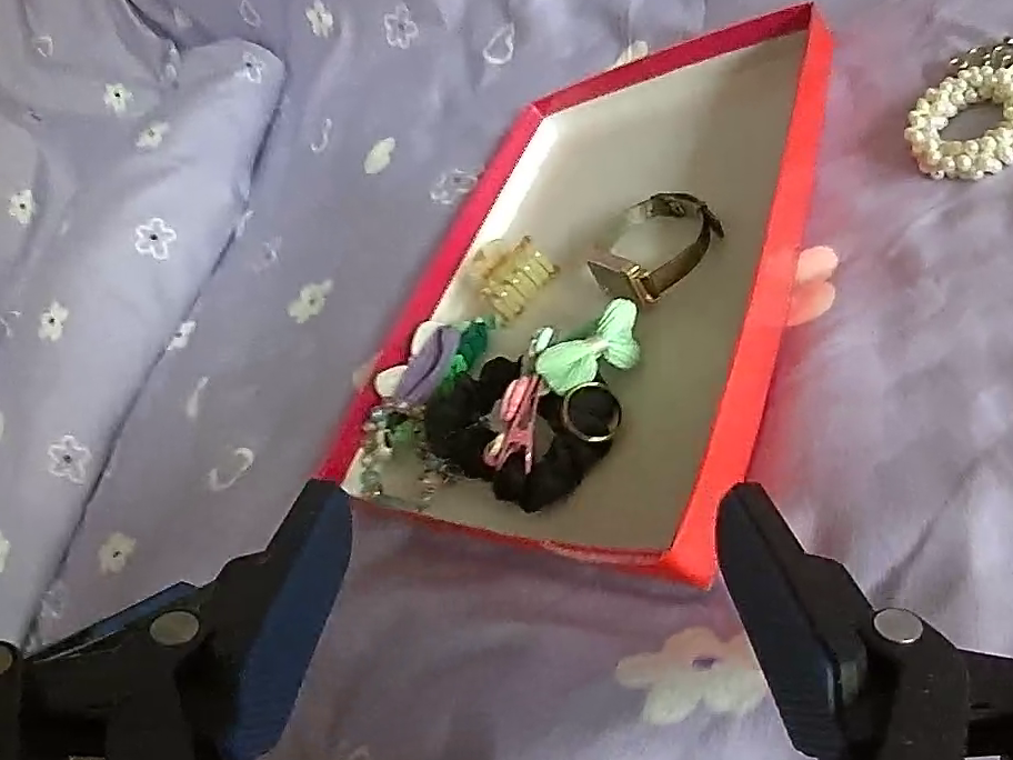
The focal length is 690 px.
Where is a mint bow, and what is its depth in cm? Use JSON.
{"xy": [571, 365], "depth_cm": 25.4}
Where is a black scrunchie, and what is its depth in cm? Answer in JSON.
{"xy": [460, 435], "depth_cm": 28.8}
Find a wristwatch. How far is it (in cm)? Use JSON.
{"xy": [621, 279], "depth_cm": 28.3}
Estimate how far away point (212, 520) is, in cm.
39.1
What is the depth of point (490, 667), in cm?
18.0
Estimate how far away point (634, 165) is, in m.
0.368
